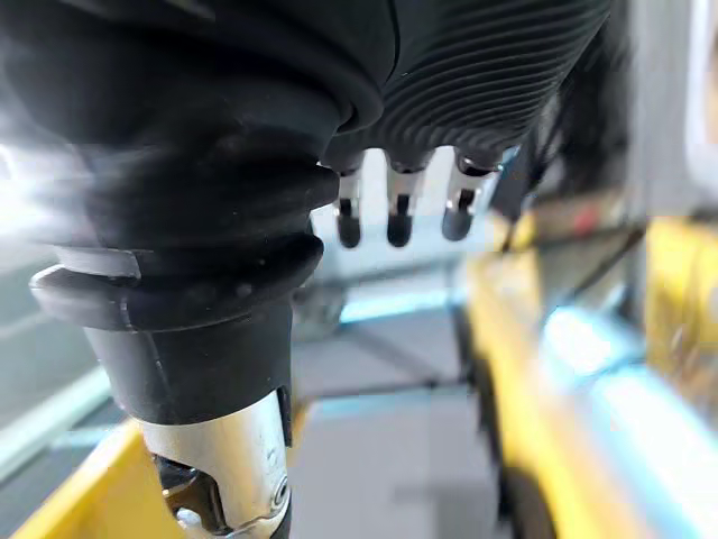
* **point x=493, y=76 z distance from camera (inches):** 2.7
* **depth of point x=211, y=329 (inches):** 2.6
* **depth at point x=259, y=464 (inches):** 3.4
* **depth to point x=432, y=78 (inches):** 2.7
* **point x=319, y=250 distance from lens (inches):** 3.1
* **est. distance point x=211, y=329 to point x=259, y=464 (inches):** 1.7
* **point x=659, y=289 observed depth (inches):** 30.3
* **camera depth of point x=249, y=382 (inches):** 3.0
